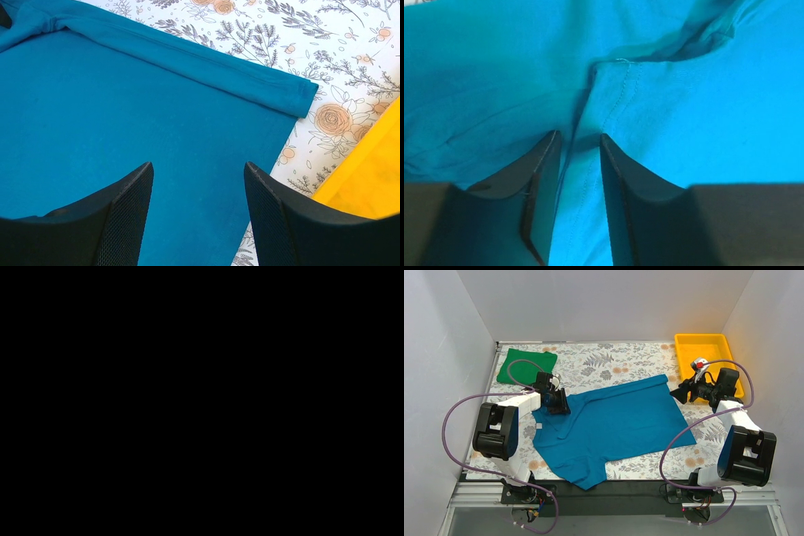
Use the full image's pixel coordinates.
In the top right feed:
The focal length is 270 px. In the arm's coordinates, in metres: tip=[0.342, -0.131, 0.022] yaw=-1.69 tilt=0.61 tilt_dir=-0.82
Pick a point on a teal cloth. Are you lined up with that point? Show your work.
Teal cloth: pixel (695, 109)
Spot straight below the gripper: (577, 137)
Error right in the picture: about 0.089 m
Error up in the picture: about 0.000 m
Picture right, in the arm's axes = (cos(yaw), sin(yaw)) = (cos(-1.69), sin(-1.69)) = (-0.119, -0.993)
Picture up, in the arm's axes = (-sin(yaw), cos(yaw)) = (0.993, -0.119)
Move = error right * picture right + error up * picture up = 0.089 * (-0.119, -0.993) + 0.000 * (0.993, -0.119) = (-0.011, -0.088) m
Target = tip + move = (0.342, -0.131) + (-0.011, -0.088) = (0.331, -0.219) m
Distance to move = sqrt((-0.011)^2 + (-0.088)^2) = 0.089 m
Lined up (within 0.02 m)? 0.089 >= 0.02, so no
